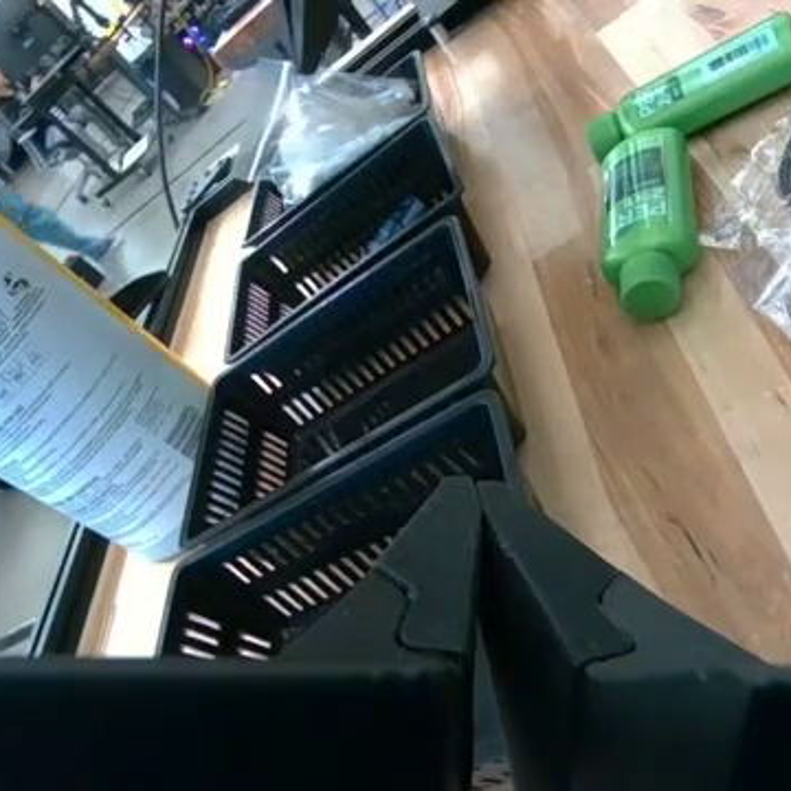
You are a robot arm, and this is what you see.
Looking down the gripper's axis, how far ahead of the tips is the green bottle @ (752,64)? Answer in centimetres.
24.2cm
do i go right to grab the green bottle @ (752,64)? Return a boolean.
True
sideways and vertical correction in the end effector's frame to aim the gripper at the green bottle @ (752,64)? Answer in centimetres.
Right by 13.6cm / up by 8.8cm
